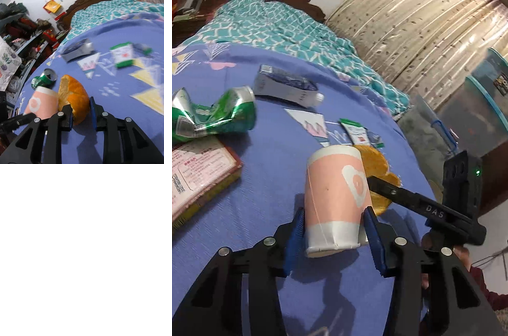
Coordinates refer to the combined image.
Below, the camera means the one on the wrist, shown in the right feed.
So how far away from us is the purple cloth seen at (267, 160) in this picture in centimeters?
Estimated at 17.3 centimeters.
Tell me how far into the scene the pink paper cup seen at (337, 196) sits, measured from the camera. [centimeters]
10.5 centimeters from the camera.
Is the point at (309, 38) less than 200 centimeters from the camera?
Yes
